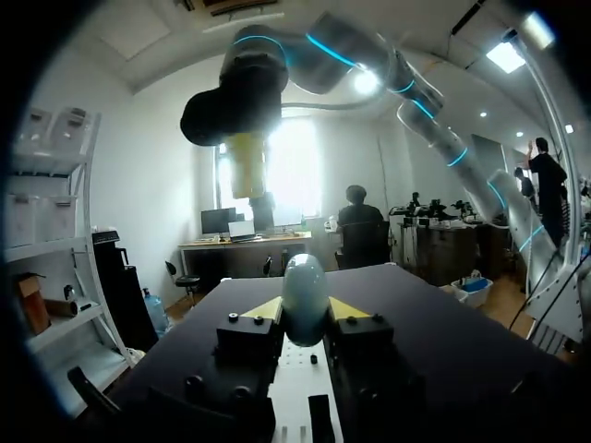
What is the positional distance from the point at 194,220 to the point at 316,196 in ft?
6.242

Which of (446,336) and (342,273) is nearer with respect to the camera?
(446,336)

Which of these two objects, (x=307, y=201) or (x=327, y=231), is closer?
(x=327, y=231)

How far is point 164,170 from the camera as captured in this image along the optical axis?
1947 mm

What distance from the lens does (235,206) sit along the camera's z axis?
2.956 m

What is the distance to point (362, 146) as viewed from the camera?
9.151ft

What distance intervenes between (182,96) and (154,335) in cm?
257.9

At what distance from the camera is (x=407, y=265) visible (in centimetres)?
217.4

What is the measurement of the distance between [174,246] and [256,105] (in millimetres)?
2572

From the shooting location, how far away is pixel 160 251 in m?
1.820

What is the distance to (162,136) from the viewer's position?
5.926 ft

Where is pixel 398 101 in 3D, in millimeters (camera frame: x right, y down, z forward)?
(1382, -1832, 2174)

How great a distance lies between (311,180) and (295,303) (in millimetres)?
2844

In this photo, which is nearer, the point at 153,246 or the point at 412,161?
the point at 153,246

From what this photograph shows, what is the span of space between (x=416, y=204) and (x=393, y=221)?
0.714m

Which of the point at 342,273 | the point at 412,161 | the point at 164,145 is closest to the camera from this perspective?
the point at 342,273

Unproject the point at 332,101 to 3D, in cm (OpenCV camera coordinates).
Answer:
(39.5, -172.5, 226.9)

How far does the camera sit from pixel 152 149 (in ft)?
5.503

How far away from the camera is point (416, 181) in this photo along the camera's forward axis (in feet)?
7.903

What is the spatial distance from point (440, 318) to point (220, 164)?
3293 millimetres

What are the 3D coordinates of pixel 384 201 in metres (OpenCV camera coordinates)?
(1.263, -0.380, 2.862)

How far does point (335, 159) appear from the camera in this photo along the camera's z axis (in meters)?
2.800

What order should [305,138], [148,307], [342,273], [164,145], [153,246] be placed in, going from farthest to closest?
[305,138]
[164,145]
[153,246]
[148,307]
[342,273]
